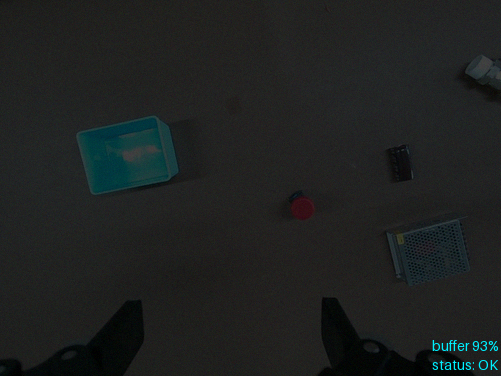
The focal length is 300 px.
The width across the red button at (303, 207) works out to 3.9cm.
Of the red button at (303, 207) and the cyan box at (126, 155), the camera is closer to the red button.
